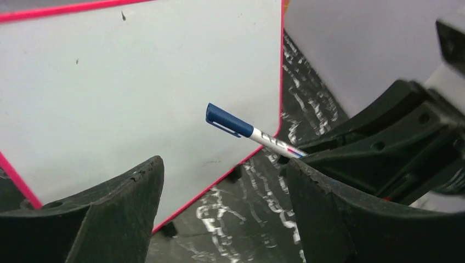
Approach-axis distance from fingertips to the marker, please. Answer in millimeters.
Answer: Approximately 45 mm.
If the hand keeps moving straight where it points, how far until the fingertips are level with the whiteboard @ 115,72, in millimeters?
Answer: 117 mm or so.
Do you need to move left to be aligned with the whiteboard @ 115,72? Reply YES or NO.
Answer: YES
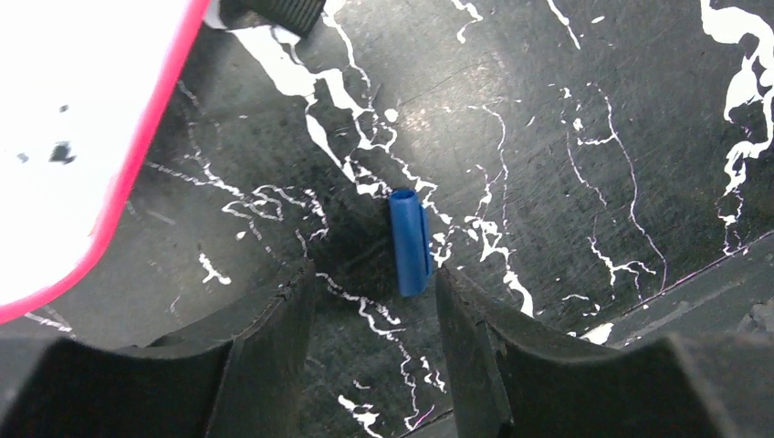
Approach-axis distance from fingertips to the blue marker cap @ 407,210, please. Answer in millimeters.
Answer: Approximately 14 mm.
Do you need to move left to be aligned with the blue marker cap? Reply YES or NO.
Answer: NO
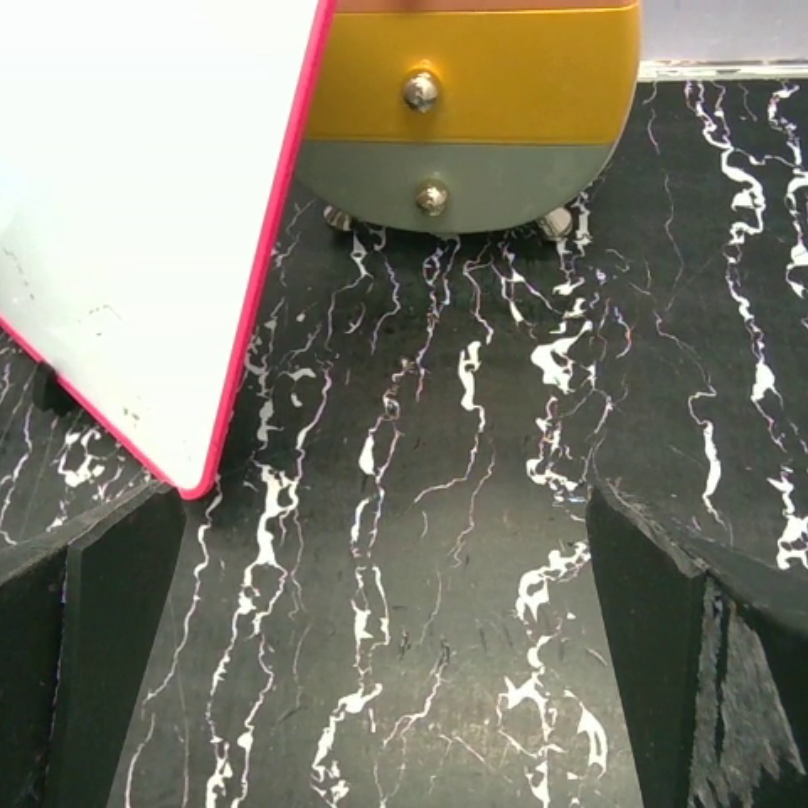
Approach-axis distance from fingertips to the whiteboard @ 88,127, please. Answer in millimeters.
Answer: Approximately 282 mm.
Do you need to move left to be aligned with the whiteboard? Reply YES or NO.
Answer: YES
